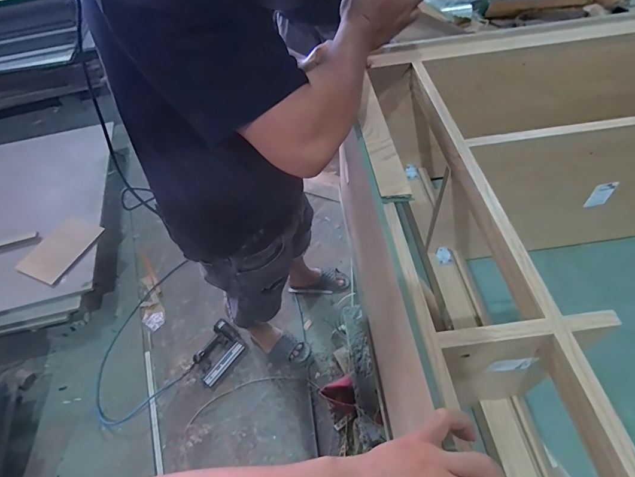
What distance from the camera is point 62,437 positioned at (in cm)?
135.5

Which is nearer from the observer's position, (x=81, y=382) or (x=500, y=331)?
(x=500, y=331)

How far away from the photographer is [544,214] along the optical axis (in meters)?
0.697

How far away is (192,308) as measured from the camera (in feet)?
5.355

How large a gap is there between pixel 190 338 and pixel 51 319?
1.937ft

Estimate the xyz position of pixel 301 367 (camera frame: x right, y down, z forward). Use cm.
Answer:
(-6.2, 50.0, 144.0)

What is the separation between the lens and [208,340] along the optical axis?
153.0 centimetres

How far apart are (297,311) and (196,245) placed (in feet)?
3.050

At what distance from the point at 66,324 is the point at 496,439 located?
5.576ft

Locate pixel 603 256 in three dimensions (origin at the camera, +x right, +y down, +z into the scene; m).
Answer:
(0.610, 0.039, 0.790)

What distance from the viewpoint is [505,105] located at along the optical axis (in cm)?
75.0

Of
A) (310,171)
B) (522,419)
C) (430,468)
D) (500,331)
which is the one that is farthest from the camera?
(522,419)

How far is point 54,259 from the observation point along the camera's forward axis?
1.613 metres

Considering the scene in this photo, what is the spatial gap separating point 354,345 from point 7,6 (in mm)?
2402

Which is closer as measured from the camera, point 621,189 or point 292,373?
point 621,189

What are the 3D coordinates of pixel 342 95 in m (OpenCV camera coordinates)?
(0.030, -0.174, 0.452)

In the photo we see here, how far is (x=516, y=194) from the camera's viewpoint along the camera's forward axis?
2.100 ft

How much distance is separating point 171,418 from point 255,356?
0.373 m

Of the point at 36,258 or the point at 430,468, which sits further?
the point at 36,258

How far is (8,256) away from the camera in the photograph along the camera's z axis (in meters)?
1.646

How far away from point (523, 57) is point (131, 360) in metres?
1.643

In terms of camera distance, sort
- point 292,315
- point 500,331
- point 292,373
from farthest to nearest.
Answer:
point 292,315 → point 292,373 → point 500,331

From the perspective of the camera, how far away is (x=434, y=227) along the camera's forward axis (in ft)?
2.269
